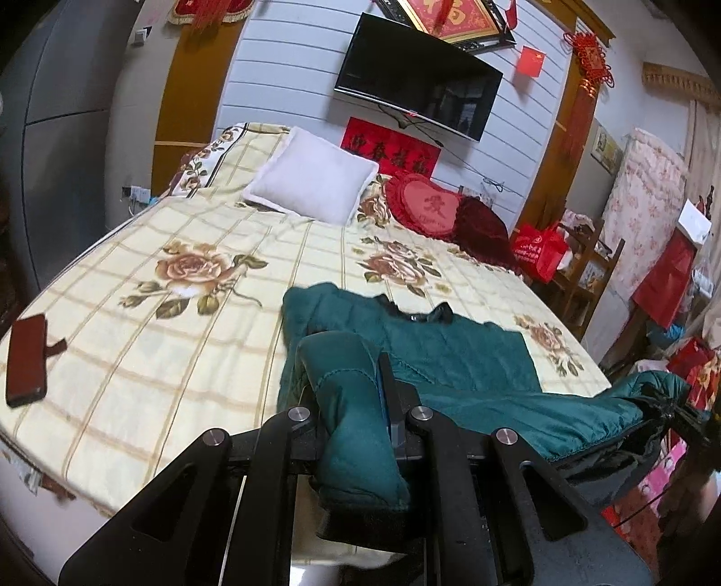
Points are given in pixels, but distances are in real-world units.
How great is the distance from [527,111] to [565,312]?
3.849ft

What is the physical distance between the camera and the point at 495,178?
134.8 centimetres

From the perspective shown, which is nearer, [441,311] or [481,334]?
[481,334]

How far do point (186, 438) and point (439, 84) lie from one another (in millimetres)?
1453

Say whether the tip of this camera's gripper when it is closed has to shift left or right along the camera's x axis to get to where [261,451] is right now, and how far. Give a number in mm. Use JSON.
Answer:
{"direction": "left", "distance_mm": 26}

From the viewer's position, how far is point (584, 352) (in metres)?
0.701

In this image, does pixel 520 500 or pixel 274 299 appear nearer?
pixel 520 500

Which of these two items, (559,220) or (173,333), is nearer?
(173,333)

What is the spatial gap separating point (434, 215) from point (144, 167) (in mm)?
1573

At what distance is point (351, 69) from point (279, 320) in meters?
1.123

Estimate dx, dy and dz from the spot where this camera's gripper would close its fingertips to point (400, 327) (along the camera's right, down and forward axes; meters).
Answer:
(0.067, 0.013, 0.286)

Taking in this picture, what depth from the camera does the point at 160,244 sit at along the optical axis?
20.04 inches

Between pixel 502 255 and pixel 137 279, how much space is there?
154.3 cm

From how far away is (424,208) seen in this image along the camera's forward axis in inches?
50.44

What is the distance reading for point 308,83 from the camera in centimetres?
100.1

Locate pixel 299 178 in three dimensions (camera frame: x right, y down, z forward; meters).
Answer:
(-0.200, -0.411, 0.900)

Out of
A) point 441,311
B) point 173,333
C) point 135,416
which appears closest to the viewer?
point 135,416

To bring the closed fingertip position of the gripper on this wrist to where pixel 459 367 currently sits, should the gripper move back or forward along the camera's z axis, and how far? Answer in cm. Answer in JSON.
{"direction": "forward", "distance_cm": 23.5}

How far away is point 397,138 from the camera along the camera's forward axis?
1.209m

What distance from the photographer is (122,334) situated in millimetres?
297

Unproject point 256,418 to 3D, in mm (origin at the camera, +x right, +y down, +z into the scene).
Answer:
(-117, 143, 285)

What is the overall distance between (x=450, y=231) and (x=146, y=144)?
5.501ft

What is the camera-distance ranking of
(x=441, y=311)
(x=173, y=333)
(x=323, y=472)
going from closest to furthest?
(x=323, y=472) < (x=173, y=333) < (x=441, y=311)

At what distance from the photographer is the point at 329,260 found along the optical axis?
677 millimetres

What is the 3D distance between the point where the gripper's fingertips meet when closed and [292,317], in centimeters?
28.5

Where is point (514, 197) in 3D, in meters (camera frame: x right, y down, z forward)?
(0.954, -0.592, 1.414)

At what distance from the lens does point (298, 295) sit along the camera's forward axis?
43.6 cm
